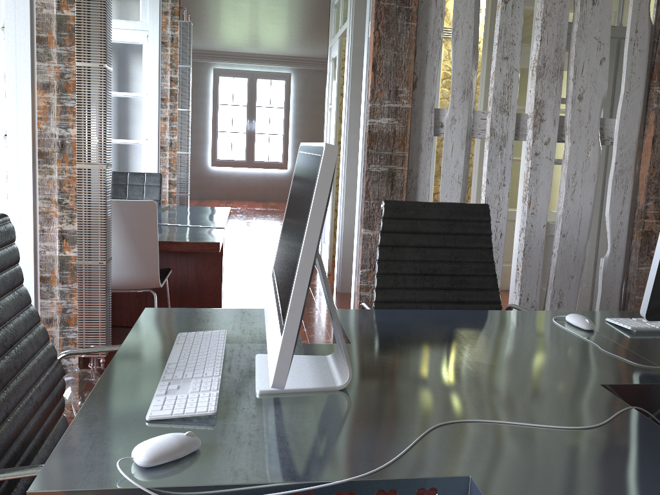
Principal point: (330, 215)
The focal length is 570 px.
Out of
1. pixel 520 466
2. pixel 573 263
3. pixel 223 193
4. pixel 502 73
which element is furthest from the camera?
pixel 223 193

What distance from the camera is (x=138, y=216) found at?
8.91 ft

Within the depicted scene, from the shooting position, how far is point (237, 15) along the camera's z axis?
8109mm

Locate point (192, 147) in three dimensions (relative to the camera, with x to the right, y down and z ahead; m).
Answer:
(-2.84, -1.40, 11.77)

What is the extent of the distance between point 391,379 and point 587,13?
2.01 meters

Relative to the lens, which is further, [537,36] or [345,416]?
[537,36]

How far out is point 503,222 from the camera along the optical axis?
2.53 meters

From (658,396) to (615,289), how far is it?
153 cm

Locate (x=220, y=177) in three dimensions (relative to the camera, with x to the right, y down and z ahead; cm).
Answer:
(-230, -79, 1192)

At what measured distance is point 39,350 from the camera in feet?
4.37

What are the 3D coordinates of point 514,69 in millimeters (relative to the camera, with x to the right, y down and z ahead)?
(790, -626, 2451)

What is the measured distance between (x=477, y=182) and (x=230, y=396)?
416 cm

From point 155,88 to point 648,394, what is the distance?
193 inches

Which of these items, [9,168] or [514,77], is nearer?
[9,168]

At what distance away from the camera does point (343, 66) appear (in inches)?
229

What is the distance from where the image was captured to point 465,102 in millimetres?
2439

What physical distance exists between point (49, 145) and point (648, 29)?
259 centimetres

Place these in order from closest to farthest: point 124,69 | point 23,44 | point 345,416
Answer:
1. point 345,416
2. point 23,44
3. point 124,69

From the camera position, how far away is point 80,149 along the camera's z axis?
2276 mm

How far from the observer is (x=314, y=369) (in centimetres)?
121

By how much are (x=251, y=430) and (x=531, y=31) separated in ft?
24.7

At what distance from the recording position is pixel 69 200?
232 centimetres

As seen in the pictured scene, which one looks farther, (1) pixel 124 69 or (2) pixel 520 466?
(1) pixel 124 69
